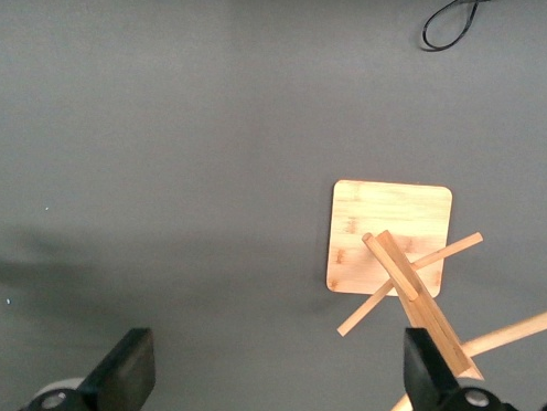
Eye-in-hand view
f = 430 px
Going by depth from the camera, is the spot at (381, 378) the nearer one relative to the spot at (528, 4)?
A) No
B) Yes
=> A)
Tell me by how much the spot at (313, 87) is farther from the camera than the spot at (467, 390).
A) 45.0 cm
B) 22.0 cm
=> A)
